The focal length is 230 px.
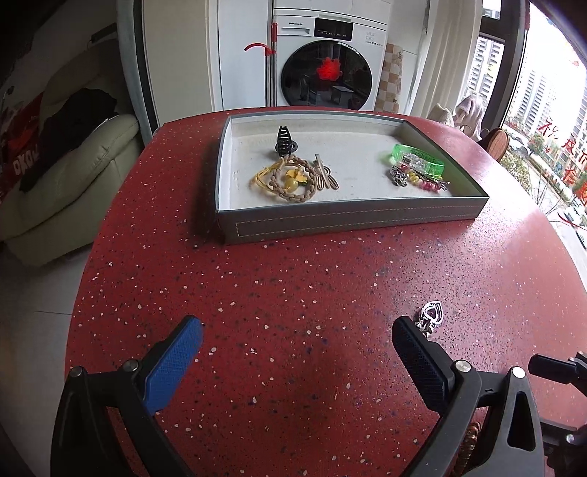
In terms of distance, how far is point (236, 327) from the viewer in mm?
137

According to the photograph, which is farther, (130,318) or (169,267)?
(169,267)

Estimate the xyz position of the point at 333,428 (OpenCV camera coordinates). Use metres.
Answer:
(0.022, 0.108, 0.096)

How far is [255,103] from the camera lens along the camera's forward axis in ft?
3.587

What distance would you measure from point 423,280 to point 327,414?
0.126m

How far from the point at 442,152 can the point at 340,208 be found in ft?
0.745

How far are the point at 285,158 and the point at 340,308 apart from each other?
16.0cm

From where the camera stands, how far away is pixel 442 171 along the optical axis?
9.55 inches

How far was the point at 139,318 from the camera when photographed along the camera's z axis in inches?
5.32

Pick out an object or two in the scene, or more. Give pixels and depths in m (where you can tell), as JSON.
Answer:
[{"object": "beige clip", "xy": [324, 177], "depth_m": 0.234}, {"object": "sofa", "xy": [54, 191]}, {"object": "green bangle", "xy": [418, 158]}, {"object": "grey tray", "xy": [354, 221], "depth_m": 0.183}, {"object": "yellow flower", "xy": [291, 180], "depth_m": 0.215}, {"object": "silver heart pendant", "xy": [430, 317], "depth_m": 0.136}]

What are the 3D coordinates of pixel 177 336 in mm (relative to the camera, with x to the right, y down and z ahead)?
(-51, 42, 83)

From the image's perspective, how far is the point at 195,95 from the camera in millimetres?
733

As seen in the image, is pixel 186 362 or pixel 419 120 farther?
pixel 419 120

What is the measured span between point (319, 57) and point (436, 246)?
1170 mm

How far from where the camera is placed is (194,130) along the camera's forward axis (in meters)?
0.348

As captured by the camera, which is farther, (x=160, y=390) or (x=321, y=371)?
(x=321, y=371)

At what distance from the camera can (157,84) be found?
64.7 cm

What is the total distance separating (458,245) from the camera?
0.624 feet
